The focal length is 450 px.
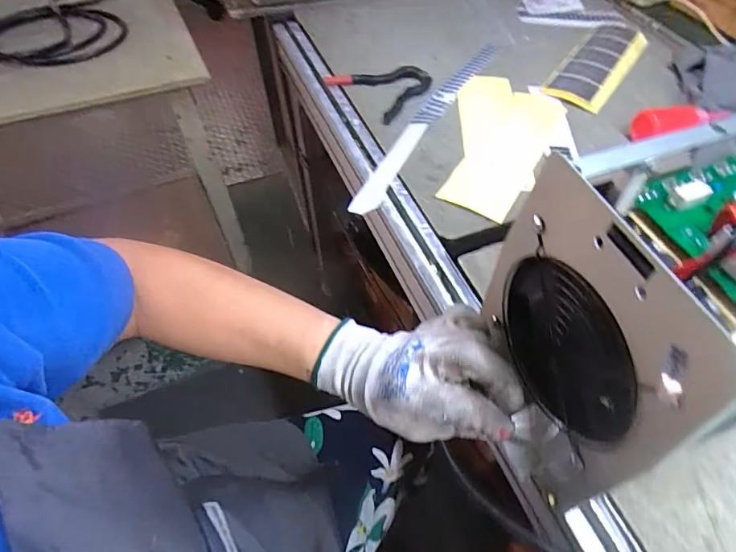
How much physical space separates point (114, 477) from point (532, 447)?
26.0 cm

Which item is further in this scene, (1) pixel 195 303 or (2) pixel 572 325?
(1) pixel 195 303

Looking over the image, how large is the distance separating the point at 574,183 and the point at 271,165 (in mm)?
1554

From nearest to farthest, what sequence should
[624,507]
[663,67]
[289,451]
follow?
[624,507]
[289,451]
[663,67]

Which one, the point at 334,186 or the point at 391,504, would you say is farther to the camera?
the point at 334,186

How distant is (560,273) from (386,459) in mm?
407

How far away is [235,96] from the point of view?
5.464ft

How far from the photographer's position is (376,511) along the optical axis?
57.7 cm

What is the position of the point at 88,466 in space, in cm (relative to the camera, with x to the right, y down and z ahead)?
(-14.1, 9.7, 24.5)

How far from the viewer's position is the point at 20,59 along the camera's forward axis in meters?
0.77

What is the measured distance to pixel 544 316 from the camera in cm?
26.2

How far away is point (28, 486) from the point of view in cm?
21.6

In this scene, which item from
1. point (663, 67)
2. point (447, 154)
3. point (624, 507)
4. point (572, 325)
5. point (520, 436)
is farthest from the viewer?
point (663, 67)

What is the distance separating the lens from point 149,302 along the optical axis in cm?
35.1

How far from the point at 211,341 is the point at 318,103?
0.45 meters

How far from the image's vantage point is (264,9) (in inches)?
32.82

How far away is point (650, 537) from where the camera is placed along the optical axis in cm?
32.2

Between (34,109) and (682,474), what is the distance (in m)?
0.94

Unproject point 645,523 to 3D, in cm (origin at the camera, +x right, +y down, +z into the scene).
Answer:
(21.4, 19.1, 32.7)

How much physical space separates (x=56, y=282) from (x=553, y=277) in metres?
0.30

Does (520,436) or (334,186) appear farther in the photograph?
(334,186)

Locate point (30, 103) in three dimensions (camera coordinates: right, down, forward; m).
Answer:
(-0.501, -0.259, 0.732)

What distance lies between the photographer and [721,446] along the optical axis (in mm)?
355
